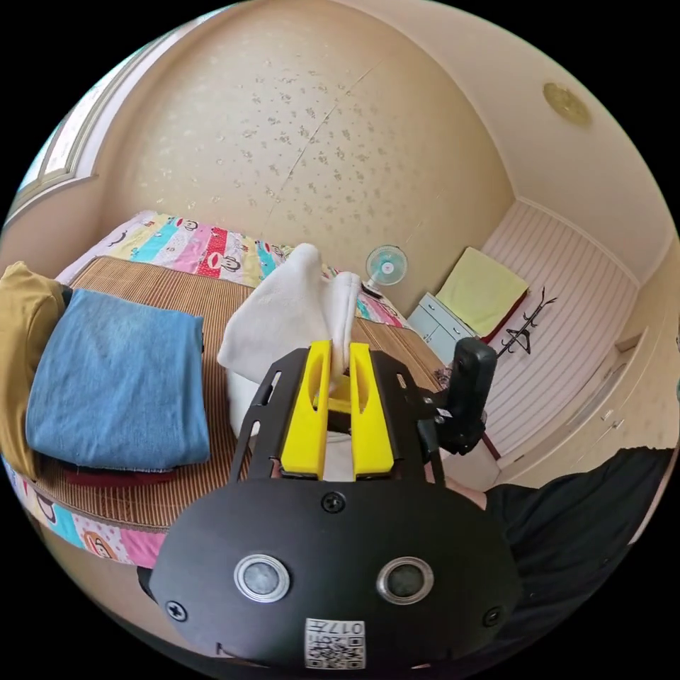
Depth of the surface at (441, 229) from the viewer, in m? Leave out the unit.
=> 2.26
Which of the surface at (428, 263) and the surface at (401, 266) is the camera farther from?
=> surface at (428, 263)
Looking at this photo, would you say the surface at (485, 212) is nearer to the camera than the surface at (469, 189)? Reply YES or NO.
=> NO
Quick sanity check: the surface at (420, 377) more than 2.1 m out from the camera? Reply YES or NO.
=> NO
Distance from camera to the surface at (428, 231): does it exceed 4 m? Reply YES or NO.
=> NO
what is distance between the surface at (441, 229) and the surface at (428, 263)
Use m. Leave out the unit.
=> 0.53
